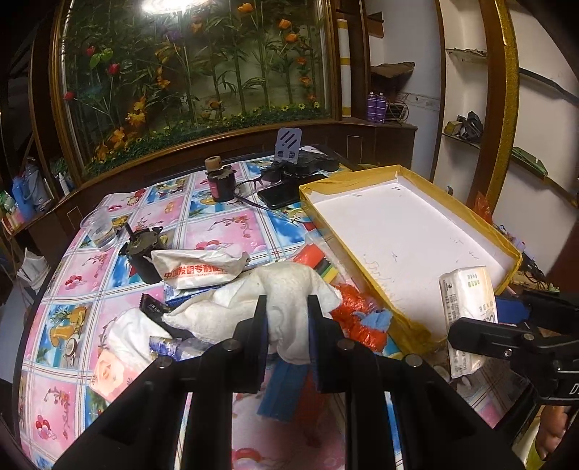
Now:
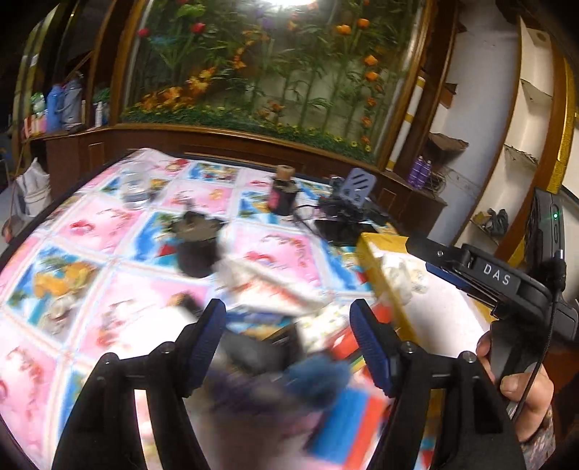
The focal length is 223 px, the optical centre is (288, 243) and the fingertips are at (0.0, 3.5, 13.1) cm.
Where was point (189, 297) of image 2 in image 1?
[145, 296]
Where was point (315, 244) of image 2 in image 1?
[259, 213]
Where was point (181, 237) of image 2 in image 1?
[130, 254]
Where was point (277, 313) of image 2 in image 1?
[211, 286]
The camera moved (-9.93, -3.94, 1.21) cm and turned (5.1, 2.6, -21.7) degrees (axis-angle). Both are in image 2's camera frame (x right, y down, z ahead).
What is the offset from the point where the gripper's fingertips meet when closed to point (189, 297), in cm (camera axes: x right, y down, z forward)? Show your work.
Match in image 1: (145, 296)
Lens distortion: too large to triangulate
Depth ~ 19.9 cm
Right of the camera ~ -9.7 cm
Down from the camera ~ 5.3 cm
Offset = (right, down, depth) - fingertips = (-9.7, 5.3, 19.9) - (0.0, 3.5, 13.1) = (-9.7, 1.8, 6.8) cm
Is that point where the fingertips would close? no
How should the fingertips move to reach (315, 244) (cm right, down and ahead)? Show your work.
Match in image 1: (259, 213)
Lens distortion: small
Corrected for the turn = (259, 213) rotated by (-5.1, -2.6, 21.7) degrees = (259, 222)
Disparity in x = 259 - 315 = -56 px
Pixels from centre = 259 - 288 = -29 px
Depth = (focal length * move right - pixels from centre * move ahead) / disparity = (223 * (-9.93) - (-29) * 1.21) / (-56) = (-2214.39 - (-35.09)) / (-56) = -2179.3 / (-56) = 38.9 cm
Right of the camera = (x - centre x) * depth / focal length = (315 - 288) * 38.9 / 223 = 4.7 cm
Down from the camera = (y - centre y) * depth / focal length = (244 - 243) * 38.9 / 223 = 0.2 cm
Offset = (right, down, depth) - fingertips = (4.7, 0.2, 38.9) - (0.0, 3.5, 13.1) = (4.7, -3.3, 25.8) cm
Is that point where the fingertips would close? no
